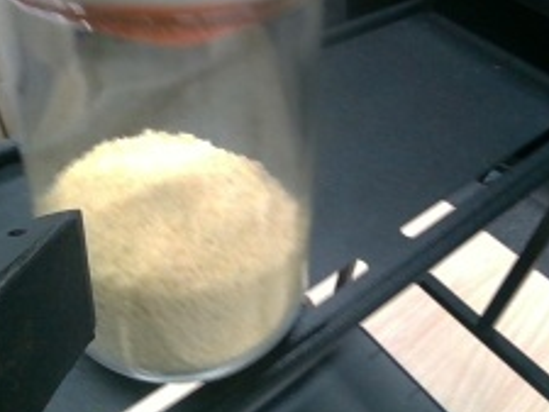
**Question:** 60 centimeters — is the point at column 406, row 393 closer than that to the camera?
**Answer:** Yes.

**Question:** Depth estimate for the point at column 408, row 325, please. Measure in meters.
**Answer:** It's roughly 0.494 meters from the lens.

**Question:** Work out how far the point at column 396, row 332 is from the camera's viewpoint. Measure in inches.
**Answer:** 19.2 inches.

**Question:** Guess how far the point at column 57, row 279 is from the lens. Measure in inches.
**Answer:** 3.3 inches from the camera.

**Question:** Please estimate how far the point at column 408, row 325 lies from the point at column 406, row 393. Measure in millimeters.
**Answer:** 76 millimeters

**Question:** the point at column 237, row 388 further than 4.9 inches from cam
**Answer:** Yes.

